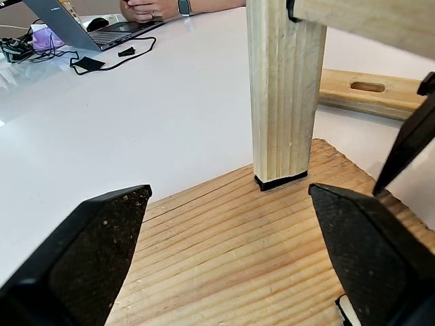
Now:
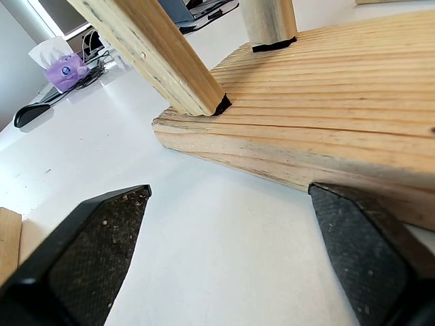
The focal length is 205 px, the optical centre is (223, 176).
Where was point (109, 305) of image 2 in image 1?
on the gripper
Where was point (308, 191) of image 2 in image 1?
on the gripper
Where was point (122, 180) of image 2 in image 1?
out of view
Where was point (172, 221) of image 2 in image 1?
out of view
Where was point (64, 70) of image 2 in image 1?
out of view
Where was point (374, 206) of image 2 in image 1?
on the gripper
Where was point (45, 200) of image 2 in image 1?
out of view
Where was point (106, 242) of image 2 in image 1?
on the gripper
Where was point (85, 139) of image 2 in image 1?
out of view
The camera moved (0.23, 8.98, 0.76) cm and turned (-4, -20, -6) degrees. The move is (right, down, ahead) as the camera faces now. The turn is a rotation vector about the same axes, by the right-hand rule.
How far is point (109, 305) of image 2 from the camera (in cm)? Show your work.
In image 1: it moves with the camera, so can't triangulate
Depth ≈ 6.5 cm
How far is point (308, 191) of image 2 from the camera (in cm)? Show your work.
In image 1: it moves with the camera, so can't triangulate
Depth ≈ 9.9 cm
